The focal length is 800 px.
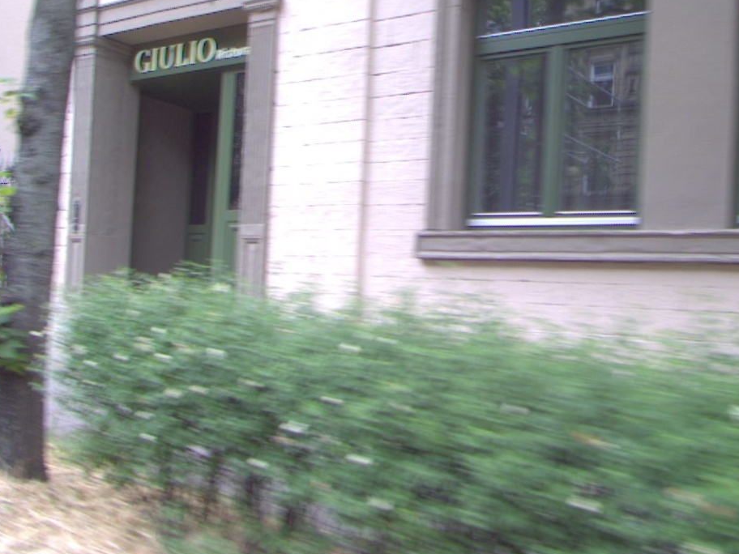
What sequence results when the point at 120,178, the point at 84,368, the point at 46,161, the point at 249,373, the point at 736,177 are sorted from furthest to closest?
the point at 120,178, the point at 736,177, the point at 46,161, the point at 84,368, the point at 249,373

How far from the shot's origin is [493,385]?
2.07m

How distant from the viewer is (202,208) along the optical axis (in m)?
9.53

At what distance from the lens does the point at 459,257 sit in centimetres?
560

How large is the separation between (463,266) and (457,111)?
3.62 feet

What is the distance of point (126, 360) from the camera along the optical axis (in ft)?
9.47

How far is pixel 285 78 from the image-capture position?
670cm

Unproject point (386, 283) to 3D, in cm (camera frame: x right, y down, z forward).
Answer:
(14, 5, 608)

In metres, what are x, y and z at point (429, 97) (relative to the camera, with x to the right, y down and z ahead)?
(0.46, -1.28, 5.95)

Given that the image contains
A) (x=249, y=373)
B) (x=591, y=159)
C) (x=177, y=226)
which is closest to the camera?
(x=249, y=373)

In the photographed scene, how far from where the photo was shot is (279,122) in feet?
22.1

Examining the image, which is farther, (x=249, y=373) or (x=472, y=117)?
(x=472, y=117)

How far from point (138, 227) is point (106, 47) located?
1.80 m

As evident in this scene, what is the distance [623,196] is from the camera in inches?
221

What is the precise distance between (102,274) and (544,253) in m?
4.90

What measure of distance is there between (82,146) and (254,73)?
2.30 m

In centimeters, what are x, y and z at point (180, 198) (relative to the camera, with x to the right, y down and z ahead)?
(-213, -85, 937)

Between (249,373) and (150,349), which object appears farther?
(150,349)

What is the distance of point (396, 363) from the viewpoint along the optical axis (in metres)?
2.29

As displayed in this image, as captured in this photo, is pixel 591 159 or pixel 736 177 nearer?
pixel 736 177

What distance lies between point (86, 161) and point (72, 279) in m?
1.14

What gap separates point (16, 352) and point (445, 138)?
323 cm

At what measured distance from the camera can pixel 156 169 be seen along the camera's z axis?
357 inches
